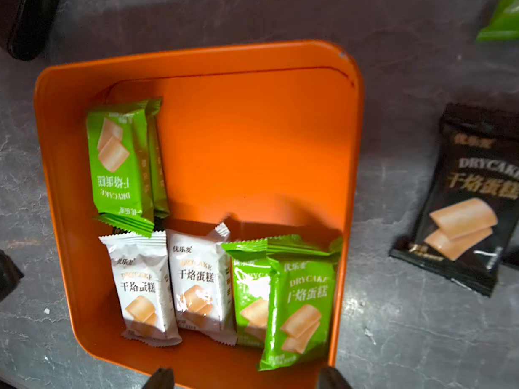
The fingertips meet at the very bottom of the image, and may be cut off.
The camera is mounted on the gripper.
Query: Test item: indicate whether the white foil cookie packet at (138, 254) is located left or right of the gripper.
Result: Left
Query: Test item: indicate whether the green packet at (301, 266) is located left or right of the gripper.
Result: Right
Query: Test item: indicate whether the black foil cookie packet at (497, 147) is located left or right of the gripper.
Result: Right
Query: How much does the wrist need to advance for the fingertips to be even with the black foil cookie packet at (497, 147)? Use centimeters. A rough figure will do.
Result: Roughly 8 cm
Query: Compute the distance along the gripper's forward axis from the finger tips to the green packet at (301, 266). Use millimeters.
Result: Roughly 78 mm
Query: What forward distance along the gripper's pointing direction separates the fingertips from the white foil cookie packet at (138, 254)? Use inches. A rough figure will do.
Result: Roughly 5 in
